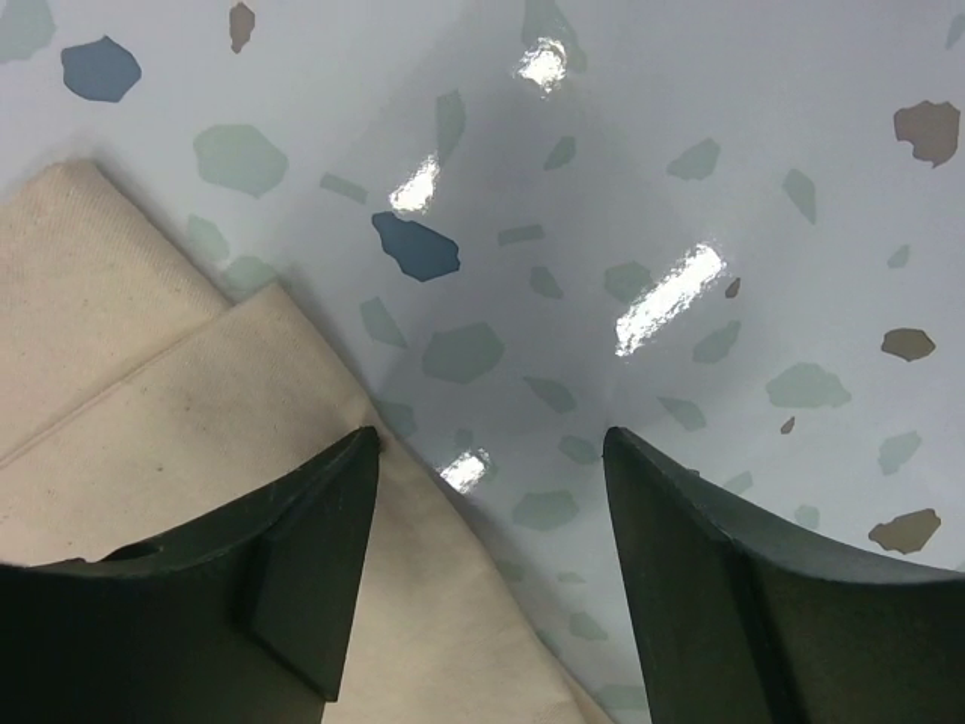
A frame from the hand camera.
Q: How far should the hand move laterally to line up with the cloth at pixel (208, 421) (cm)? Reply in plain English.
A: 7.1 cm to the left to line up with the cloth at pixel (208, 421).
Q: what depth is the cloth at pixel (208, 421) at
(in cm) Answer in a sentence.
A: It's 14.9 cm away.
